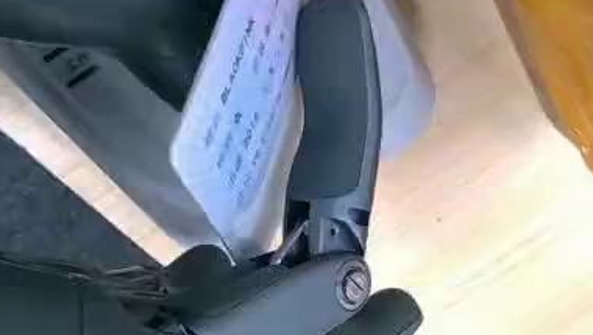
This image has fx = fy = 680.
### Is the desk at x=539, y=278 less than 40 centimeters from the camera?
Yep

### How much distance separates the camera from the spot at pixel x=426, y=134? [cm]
23 centimeters

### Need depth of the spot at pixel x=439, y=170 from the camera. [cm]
24 centimeters

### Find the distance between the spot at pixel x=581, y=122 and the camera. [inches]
8 inches

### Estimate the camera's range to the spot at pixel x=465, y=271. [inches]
11 inches

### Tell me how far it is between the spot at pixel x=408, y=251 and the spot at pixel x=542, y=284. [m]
0.08 meters

